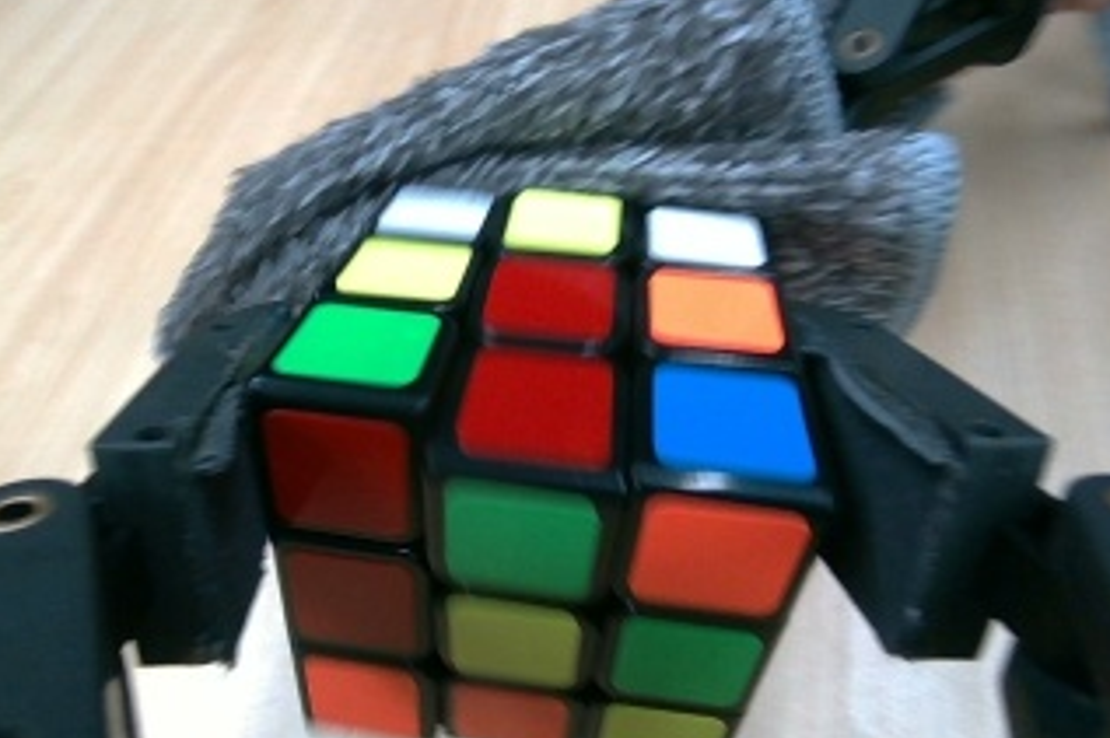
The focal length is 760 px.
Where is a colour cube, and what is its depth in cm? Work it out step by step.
Pixel: (540, 484)
Opposite edges: (253, 436), (823, 506)
Size in the image = sqrt((823 - 253)^2 + (506 - 436)^2) = 574 px
Actual size: about 5.7 cm
Depth = focal length * actual size / size in the image = 760 * 5.7 / 574 = 7.5 cm
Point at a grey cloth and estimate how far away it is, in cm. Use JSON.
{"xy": [660, 103], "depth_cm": 12.0}
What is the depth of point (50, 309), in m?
0.285
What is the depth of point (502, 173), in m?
0.123
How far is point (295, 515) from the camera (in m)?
0.083
